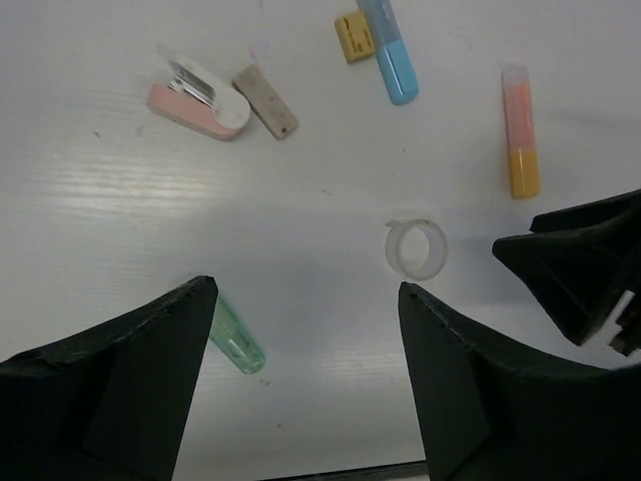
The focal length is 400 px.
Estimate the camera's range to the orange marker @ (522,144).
35 centimeters

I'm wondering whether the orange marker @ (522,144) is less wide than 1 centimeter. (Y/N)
N

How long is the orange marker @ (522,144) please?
12 centimeters

